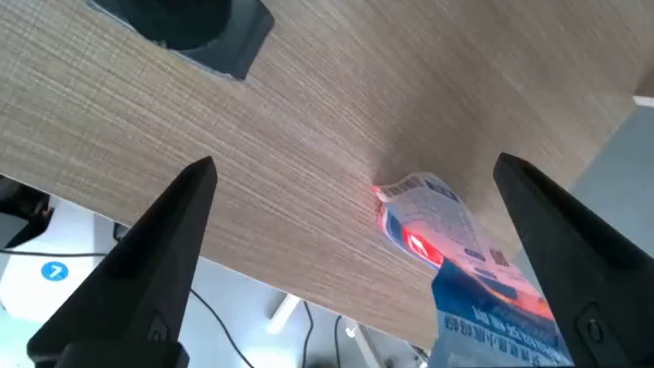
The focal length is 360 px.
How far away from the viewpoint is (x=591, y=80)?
0.341m

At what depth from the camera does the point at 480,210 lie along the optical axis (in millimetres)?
355

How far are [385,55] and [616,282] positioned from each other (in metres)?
0.227

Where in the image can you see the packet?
(467,275)

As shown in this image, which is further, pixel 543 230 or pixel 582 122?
pixel 582 122

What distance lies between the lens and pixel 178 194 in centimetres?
10.1

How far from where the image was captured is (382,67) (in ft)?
0.884

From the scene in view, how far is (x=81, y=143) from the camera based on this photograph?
0.225 m

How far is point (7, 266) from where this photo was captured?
75.6 centimetres

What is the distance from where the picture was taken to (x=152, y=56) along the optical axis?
22.0 cm

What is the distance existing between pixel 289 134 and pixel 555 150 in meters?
0.273

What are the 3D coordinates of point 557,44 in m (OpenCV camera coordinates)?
(0.202, -0.122, 0.313)

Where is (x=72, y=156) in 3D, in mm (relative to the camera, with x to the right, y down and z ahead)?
(-164, -17, 226)

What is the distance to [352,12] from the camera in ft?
0.815

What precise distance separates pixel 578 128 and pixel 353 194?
9.66 inches

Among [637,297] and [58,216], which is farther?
[58,216]

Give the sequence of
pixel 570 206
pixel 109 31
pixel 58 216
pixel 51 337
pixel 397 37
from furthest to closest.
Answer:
pixel 58 216 > pixel 397 37 > pixel 109 31 > pixel 570 206 > pixel 51 337

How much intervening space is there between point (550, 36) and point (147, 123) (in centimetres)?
33.2
